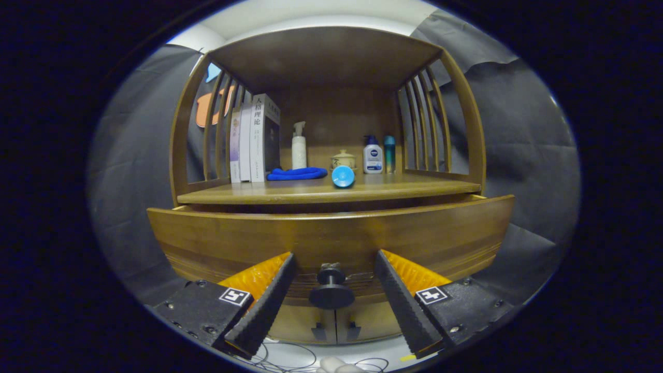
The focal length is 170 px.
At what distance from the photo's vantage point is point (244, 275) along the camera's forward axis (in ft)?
0.30

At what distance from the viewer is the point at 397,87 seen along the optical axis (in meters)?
0.48

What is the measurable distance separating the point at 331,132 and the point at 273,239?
514 millimetres

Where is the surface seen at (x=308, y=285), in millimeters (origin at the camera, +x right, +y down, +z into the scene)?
(-30, 121, 152)

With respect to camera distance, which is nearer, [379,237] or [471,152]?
[379,237]

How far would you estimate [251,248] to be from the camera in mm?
141

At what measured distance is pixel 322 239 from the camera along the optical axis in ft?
0.47

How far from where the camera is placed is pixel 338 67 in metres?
0.36

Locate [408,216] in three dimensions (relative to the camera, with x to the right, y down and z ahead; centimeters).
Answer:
(6.6, 2.9, 14.1)

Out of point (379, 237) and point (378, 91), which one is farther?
point (378, 91)

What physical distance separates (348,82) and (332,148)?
0.974 feet

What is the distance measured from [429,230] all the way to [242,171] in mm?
455

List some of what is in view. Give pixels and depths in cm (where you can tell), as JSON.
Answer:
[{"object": "white pump bottle", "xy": [299, 147], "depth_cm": 52.7}, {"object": "bench", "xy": [414, 186]}, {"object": "small lidded jar", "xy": [343, 159], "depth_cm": 51.9}, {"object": "blue cloth", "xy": [297, 173], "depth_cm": 44.3}, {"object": "wooden cabinet", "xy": [178, 150]}]

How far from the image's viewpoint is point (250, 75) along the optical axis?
1.117ft

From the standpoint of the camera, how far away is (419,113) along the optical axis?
0.39 meters

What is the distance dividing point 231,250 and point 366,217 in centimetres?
14.9

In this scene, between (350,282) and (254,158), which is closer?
(350,282)

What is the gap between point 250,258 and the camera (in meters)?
0.14
